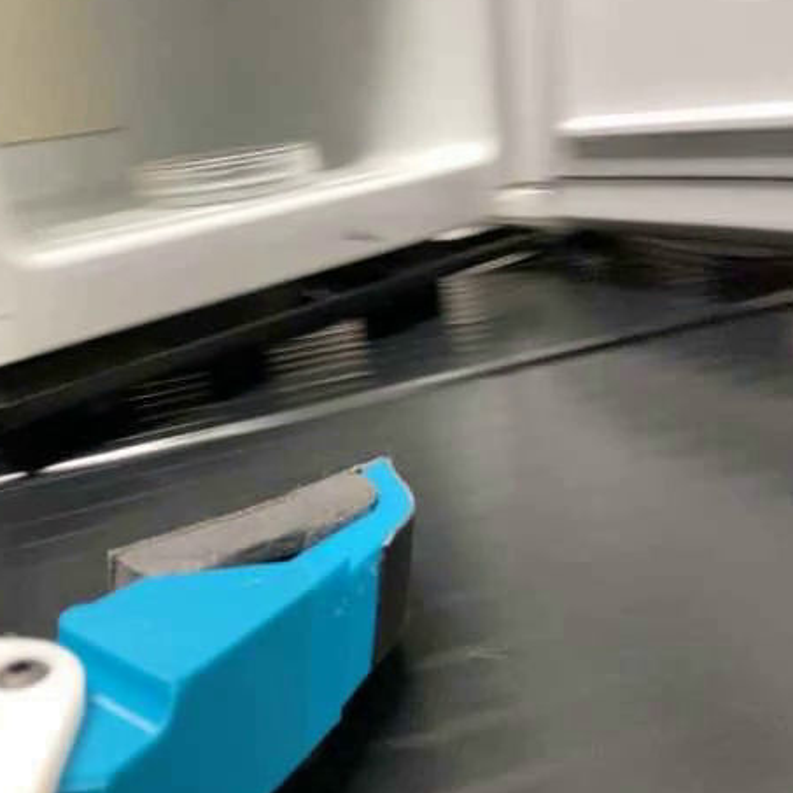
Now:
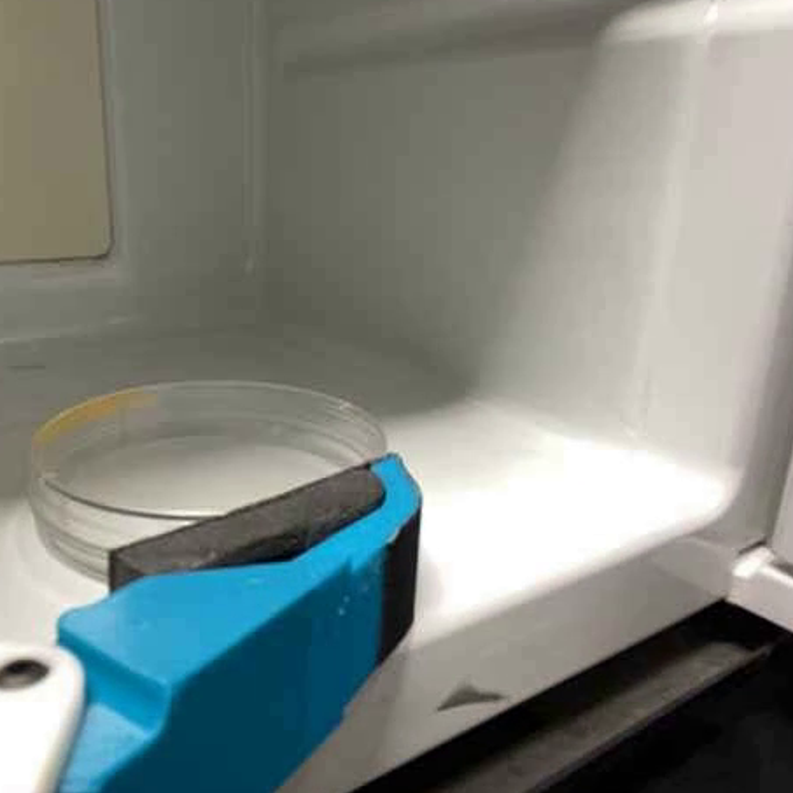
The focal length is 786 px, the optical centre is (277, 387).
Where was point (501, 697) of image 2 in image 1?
[377, 244]
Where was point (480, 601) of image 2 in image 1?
[357, 190]
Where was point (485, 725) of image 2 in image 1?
[374, 266]
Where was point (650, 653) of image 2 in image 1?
[460, 244]
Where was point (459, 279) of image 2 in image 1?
[341, 88]
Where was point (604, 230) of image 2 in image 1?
[406, 30]
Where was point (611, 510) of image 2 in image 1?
[426, 167]
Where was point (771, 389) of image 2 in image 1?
[493, 90]
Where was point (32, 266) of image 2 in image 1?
[70, 139]
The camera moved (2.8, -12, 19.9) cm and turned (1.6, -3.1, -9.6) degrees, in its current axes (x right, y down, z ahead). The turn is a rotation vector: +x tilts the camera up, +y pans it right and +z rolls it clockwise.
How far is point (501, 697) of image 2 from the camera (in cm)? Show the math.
Same point in image 1: (377, 244)
Lens distortion: small
With the camera's turn undone = (377, 244) rotated by (-1.6, 3.1, 9.6) degrees = (441, 288)
Parallax in y = 288 − 697 = -409 px
Pixels from centre = 288 − 387 = -99 px
Depth = (focal length × move down − pixels from centre × move ahead) / parallax = (786 × (-12) − (-99) × 19.9) / (-409) = (-9432 − (-1970.1)) / (-409) = -7461.9 / (-409) = 18.2 cm
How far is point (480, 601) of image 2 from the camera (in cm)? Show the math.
Same point in image 1: (357, 190)
Lens distortion: small
With the camera's turn undone = (357, 190) rotated by (-1.6, 3.1, 9.6) degrees = (429, 231)
Parallax in y = 231 − 601 = -370 px
Pixels from centre = 231 − 387 = -156 px
Depth = (focal length × move down − pixels from centre × move ahead) / parallax = (786 × (-12) − (-156) × 19.9) / (-370) = (-9432 − (-3104.4)) / (-370) = -6327.6 / (-370) = 17.1 cm
